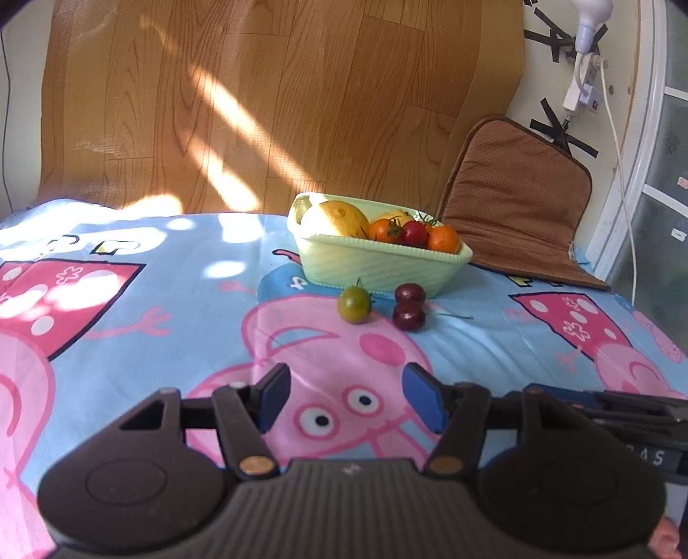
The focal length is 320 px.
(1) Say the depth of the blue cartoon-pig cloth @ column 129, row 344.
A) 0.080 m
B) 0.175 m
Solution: B
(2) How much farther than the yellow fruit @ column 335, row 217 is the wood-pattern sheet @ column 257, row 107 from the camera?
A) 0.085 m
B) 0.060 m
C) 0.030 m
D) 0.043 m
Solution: A
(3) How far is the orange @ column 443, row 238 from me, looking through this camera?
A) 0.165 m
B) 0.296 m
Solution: B
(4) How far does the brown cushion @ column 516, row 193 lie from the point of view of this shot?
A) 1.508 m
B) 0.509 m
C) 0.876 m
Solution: B
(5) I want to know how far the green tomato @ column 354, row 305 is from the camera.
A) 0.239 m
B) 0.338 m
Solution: A
